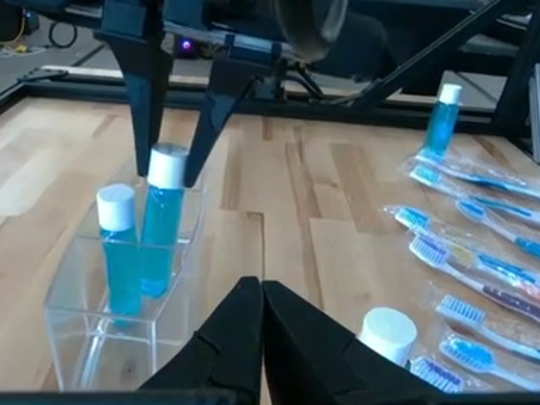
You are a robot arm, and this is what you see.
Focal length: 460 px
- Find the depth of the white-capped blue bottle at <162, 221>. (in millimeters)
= 260
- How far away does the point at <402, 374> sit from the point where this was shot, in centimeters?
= 6.4
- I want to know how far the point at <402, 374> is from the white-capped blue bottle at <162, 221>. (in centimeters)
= 21.2
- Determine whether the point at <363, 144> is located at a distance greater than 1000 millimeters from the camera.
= no
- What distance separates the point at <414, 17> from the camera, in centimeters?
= 102.7
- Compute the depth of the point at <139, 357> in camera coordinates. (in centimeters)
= 28.4
